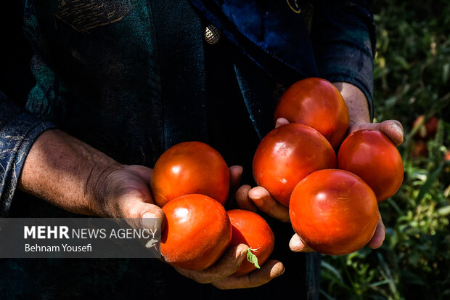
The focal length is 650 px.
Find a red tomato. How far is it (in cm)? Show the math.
Position in the image: (334, 211)
Endpoints: (292, 192), (374, 231)
Size in the image = sqrt((374 - 292)^2 + (231 - 192)^2) = 91 px
Real size: about 7.8 cm
Distance from the camera = focal length * real size / size in the image = 650 * 7.8 / 91 = 55.7 cm
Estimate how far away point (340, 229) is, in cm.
54.8
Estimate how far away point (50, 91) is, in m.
0.63
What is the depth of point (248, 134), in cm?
68.0
